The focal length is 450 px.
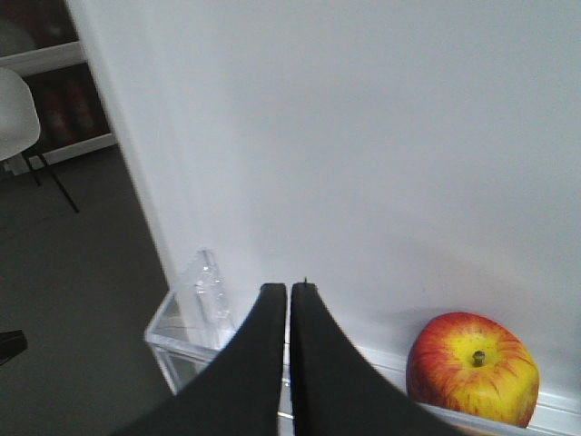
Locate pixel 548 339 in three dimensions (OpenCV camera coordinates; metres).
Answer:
(0.155, 0.081, 0.279)

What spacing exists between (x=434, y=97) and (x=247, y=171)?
12.0 centimetres

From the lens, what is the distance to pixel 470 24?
19.7cm

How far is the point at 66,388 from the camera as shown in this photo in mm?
1409

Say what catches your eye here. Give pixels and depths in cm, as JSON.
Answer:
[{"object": "apple", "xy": [472, 368], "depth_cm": 24.6}]

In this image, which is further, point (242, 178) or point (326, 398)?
point (242, 178)

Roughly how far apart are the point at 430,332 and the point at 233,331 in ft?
0.513

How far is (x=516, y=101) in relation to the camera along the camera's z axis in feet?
0.681

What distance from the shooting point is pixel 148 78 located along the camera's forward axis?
25.3cm

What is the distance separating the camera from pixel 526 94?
8.06 inches

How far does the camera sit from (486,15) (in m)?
0.193

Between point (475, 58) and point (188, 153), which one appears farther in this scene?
point (188, 153)

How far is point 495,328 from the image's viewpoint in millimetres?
271

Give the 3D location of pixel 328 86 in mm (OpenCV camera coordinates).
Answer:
(17, -62, 234)

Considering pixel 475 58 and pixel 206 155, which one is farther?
pixel 206 155

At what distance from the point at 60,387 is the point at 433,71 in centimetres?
156.6

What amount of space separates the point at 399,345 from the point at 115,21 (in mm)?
270

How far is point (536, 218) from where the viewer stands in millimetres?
239
